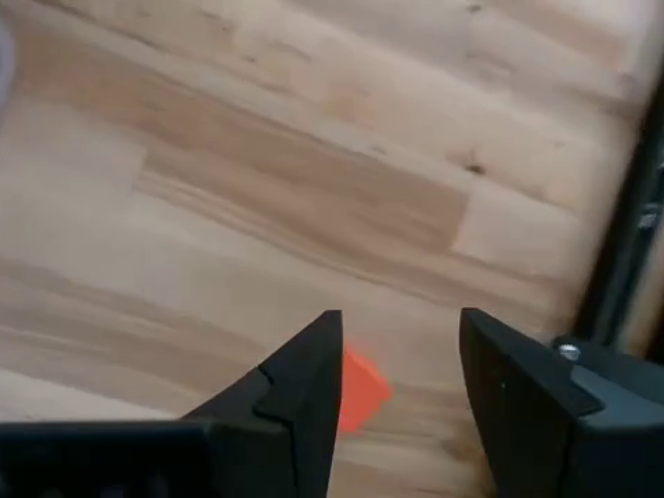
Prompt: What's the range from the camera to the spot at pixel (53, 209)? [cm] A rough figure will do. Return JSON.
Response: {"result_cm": 23}

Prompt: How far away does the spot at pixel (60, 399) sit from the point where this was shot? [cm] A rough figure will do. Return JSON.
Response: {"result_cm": 23}

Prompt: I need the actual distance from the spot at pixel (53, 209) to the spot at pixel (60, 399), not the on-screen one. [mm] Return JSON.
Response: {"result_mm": 95}

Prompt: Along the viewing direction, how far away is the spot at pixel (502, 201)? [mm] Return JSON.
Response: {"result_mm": 252}

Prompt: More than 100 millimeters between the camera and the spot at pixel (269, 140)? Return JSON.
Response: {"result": true}

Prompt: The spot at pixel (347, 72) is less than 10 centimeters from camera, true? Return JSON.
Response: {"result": false}

